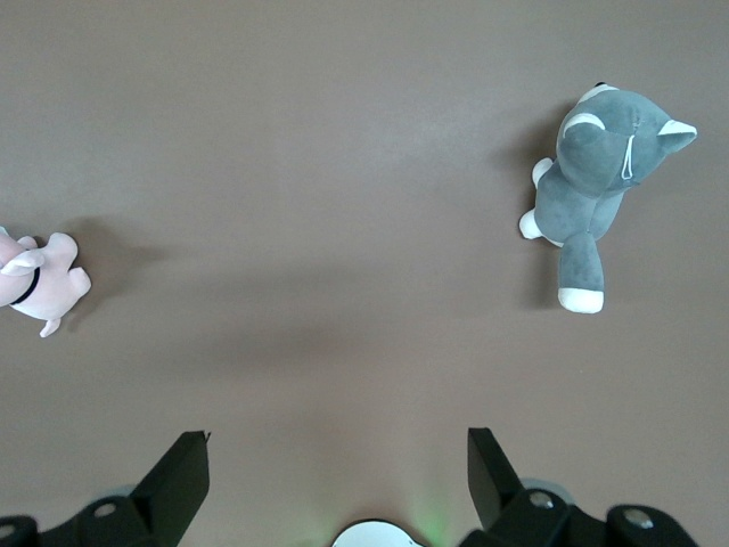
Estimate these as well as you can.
1. What is the distance between the camera and pixel 230,473? In centimeters, please.
Approx. 70.9cm.
2. Say the depth of pixel 393,246. In centimeters, please.
Approx. 63.7cm.
3. What's the spatial distance between pixel 350,471 and pixel 529,84? In centimeters, please.
Approx. 63.3cm.
4. How far is pixel 350,471 from where the picture was taken? In centimeters, please.
Approx. 70.6cm.
